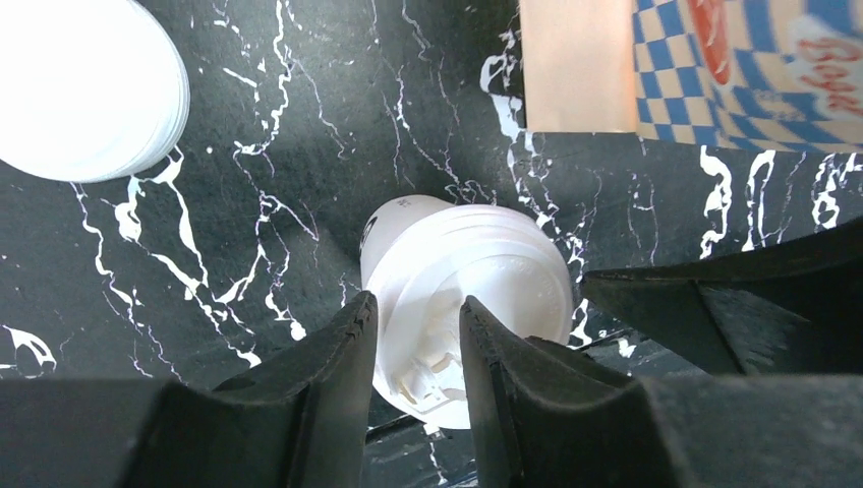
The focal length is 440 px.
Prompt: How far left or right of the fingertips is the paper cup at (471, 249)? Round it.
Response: right by 2 cm

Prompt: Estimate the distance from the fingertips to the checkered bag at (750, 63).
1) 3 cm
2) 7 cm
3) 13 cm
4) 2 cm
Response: 3

